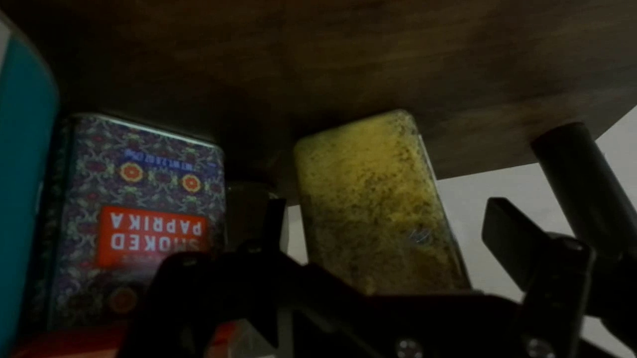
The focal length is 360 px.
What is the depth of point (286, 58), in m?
0.124
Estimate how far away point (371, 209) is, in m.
0.141
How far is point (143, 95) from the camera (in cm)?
12.8
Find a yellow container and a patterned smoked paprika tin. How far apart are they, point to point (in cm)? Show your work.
Yellow container: pixel (374, 177), depth ~ 14.5 cm
Patterned smoked paprika tin: pixel (140, 210), depth ~ 13.3 cm
Gap in the image plane ~ 8.8 cm
Depth gap = 14.5 - 13.3 = 1.2 cm
Total distance = sqrt(gap in the image plane**2 + depth gap**2) = sqrt(8.8**2 + 1.2**2) = 8.9 cm
